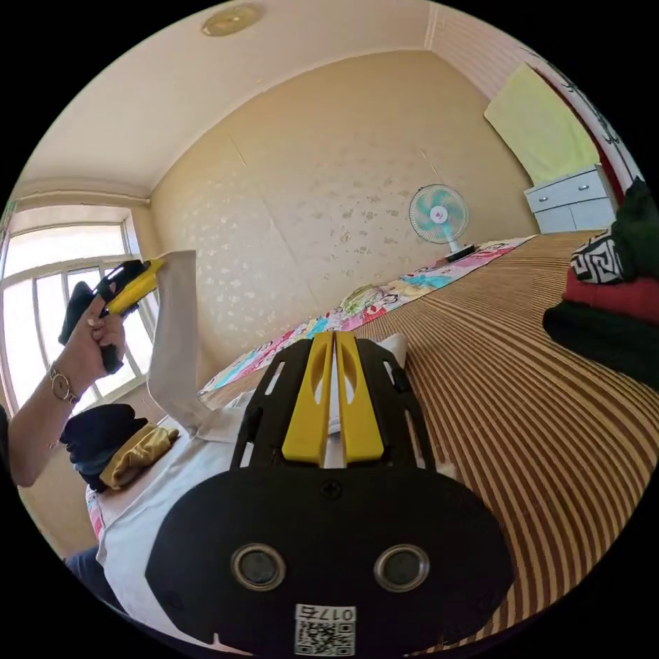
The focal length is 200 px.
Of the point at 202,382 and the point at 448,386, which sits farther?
the point at 202,382

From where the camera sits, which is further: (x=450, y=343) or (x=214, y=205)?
(x=214, y=205)

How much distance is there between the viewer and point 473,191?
1364mm

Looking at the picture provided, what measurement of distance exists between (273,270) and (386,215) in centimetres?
126.8

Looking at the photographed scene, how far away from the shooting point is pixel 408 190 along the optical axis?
154.1 cm

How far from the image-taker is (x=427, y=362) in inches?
13.99

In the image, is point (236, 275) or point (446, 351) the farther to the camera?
point (236, 275)

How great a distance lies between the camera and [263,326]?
84.95 inches

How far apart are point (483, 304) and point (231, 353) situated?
254.3cm

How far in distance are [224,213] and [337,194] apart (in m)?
1.34

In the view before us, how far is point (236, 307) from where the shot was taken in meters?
2.17

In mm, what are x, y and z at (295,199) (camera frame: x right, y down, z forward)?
(-354, -1336, 1764)

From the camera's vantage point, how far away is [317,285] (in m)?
1.95

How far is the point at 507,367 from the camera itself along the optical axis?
21.5 cm

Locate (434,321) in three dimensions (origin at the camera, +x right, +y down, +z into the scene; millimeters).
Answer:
(304, -27, 521)

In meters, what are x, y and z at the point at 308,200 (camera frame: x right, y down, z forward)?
(-0.214, -1.303, 1.745)

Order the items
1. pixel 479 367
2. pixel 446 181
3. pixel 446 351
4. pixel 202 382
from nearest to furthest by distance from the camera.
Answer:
pixel 479 367 < pixel 446 351 < pixel 446 181 < pixel 202 382

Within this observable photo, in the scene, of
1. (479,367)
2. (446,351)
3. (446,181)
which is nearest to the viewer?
(479,367)

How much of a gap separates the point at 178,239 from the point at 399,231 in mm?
2784

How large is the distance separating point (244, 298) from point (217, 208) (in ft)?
3.96

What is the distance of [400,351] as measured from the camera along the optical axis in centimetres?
35.7

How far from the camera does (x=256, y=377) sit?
95.4 cm

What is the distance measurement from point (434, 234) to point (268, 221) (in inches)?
63.74
